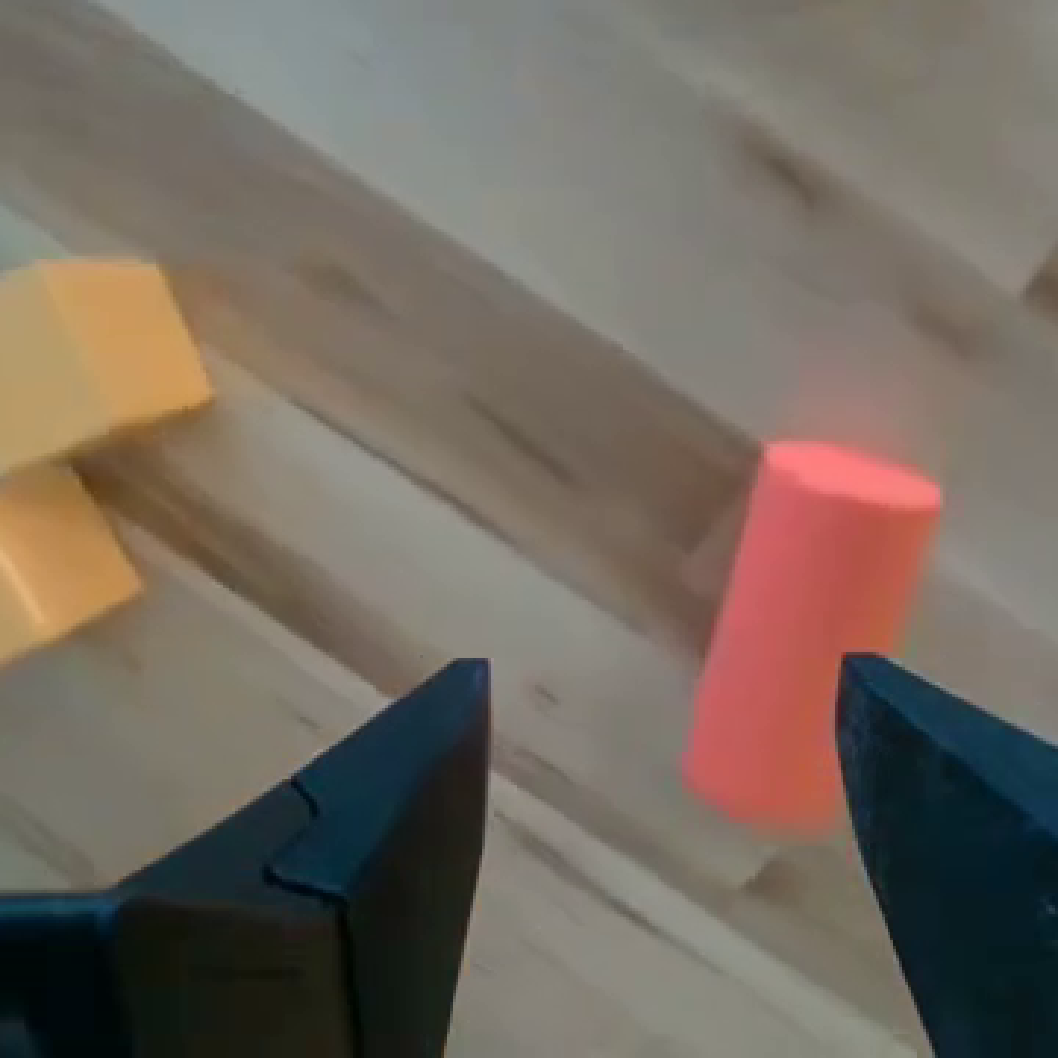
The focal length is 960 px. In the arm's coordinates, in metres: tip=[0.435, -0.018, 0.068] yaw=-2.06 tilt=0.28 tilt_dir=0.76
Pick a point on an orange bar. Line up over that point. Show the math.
Orange bar: pixel (841, 509)
Where the gripper would land: (730, 553)
Error right in the picture ≈ 0.017 m
Error up in the picture ≈ 0.010 m
Picture right, in the arm's axes = (cos(yaw), sin(yaw)) = (cos(-2.06), sin(-2.06)) = (-0.470, -0.883)
Picture up, in the arm's axes = (-sin(yaw), cos(yaw)) = (0.883, -0.470)
Move = error right · picture right + error up · picture up = 0.017 · (-0.470, -0.883) + 0.010 · (0.883, -0.470) = (0.001, -0.020) m
New position = tip + move = (0.435, -0.018) + (0.001, -0.020) = (0.436, -0.038) m
Distance to move = √(0.001² + (-0.020)²) = 0.02002 m
Lined up before the move (within 0.02 m)? 0.02002 ≥ 0.02, so no
